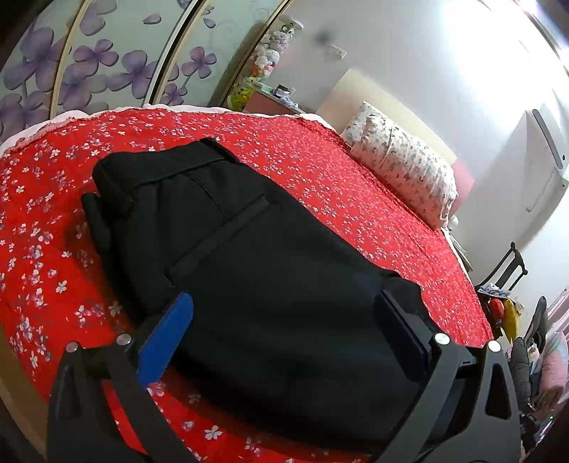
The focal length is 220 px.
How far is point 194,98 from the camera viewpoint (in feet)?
4.900

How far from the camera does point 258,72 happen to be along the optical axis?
1.492 metres

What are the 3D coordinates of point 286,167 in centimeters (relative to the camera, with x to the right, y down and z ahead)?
(0.5, -13.3, 43.7)

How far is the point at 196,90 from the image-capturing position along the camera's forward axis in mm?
1433

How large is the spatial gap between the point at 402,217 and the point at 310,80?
1489 mm

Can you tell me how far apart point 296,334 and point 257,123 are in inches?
22.44

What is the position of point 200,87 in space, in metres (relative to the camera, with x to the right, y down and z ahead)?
(-0.703, -1.206, 1.439)

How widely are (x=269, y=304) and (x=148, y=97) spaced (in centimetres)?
164.1

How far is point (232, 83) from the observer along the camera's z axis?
1614 mm

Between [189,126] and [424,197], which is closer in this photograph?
[189,126]

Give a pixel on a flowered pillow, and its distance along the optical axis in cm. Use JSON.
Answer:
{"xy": [402, 160], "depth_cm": 98.1}

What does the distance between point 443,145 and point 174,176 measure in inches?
79.04

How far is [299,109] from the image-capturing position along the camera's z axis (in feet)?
4.730

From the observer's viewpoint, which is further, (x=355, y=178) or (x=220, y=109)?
(x=355, y=178)

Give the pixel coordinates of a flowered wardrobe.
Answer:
(106, 63)

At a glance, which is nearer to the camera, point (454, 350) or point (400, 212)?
point (454, 350)

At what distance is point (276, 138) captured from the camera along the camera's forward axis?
544 millimetres

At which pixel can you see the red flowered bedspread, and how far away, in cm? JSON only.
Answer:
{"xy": [320, 170], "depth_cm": 56.0}

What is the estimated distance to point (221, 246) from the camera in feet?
0.476

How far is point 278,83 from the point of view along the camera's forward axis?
163.1cm
